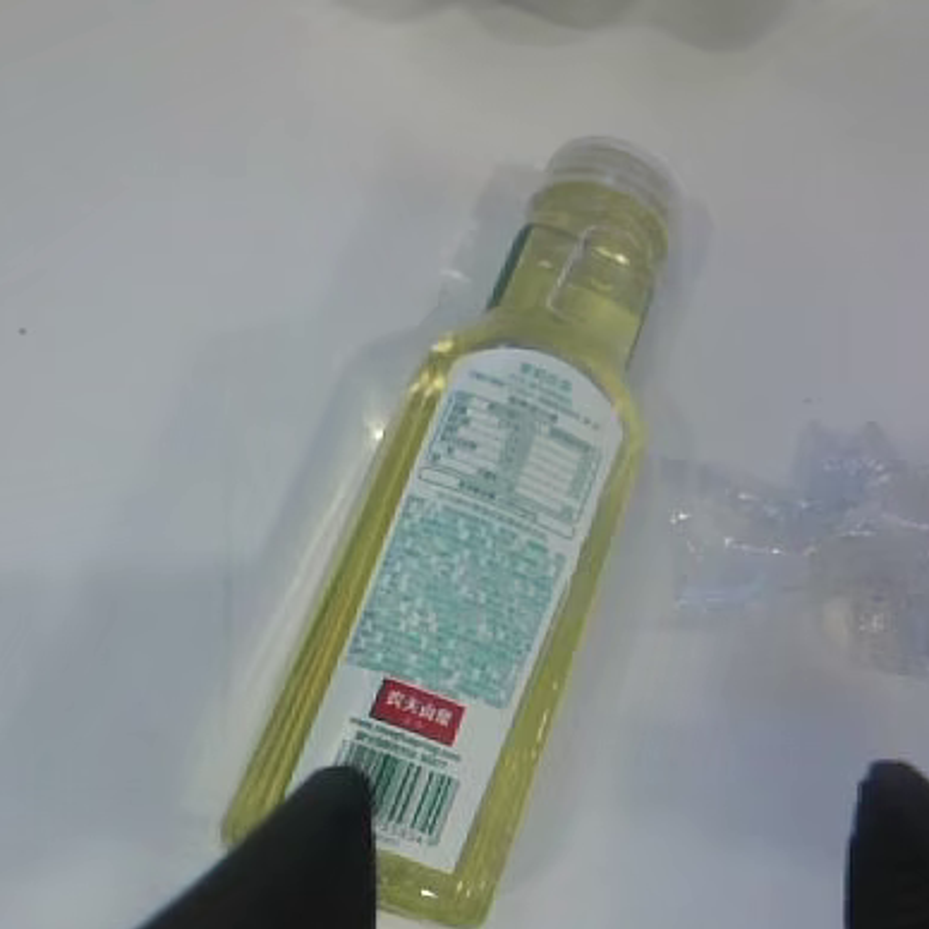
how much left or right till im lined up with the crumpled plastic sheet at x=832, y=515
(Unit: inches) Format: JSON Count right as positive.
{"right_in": 2.7}
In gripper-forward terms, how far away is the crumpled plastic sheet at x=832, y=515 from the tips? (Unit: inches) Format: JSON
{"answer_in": 9.3}
